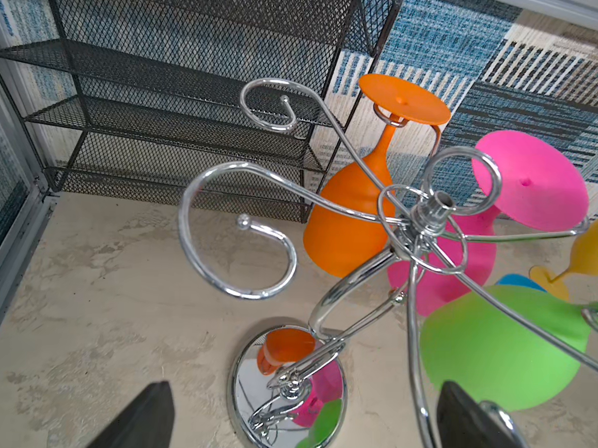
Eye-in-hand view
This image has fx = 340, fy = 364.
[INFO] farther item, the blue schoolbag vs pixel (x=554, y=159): Can't see any blue schoolbag
